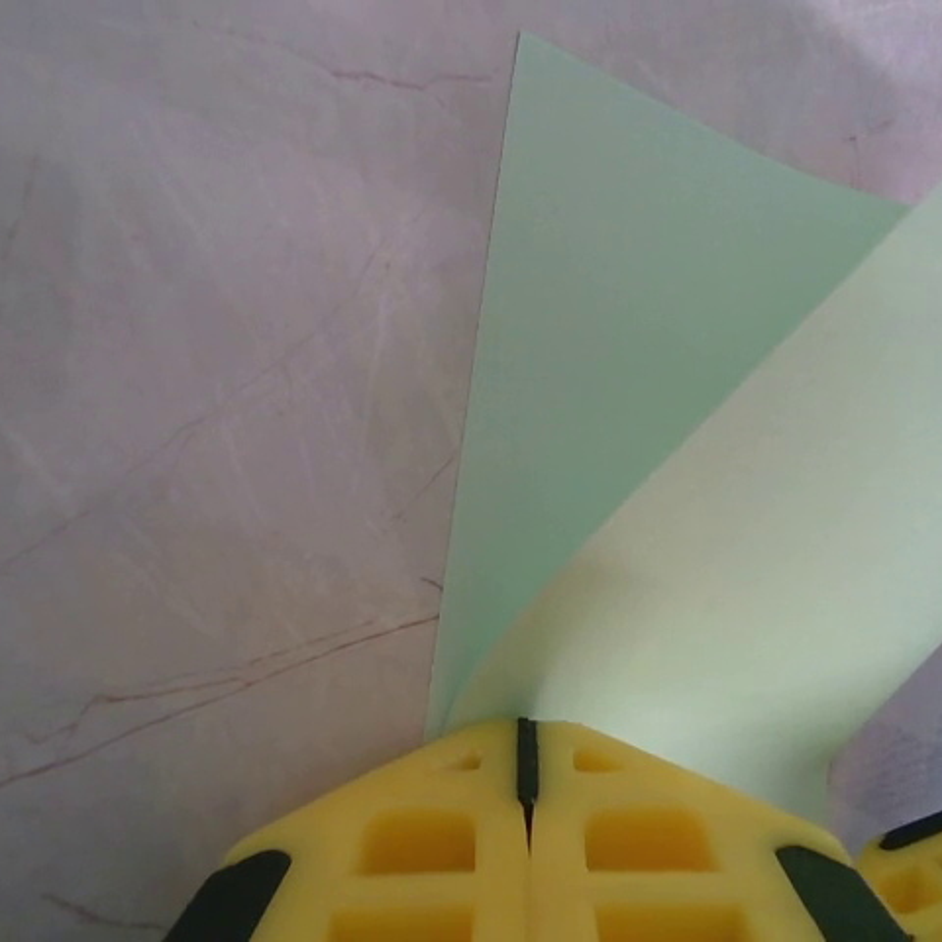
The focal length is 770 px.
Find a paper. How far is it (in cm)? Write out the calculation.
Location: (658, 254)
Edges: (432, 730), (709, 130)
Span in the image = sqrt((709 - 432)^2 + (730 - 130)^2) = 661 px
Physical span: about 8.0 cm
Distance from the camera = focal length * physical span / span in the image = 770 * 8.0 / 661 = 9.3 cm
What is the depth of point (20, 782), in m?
0.061
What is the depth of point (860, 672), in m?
0.138
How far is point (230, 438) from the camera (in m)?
0.066
